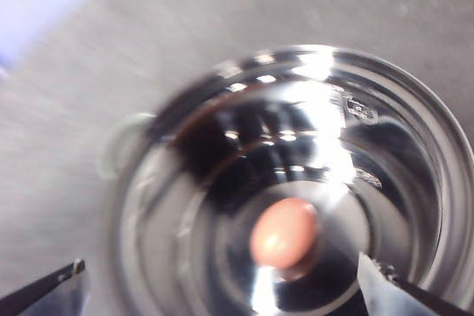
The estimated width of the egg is 0.042 meters.
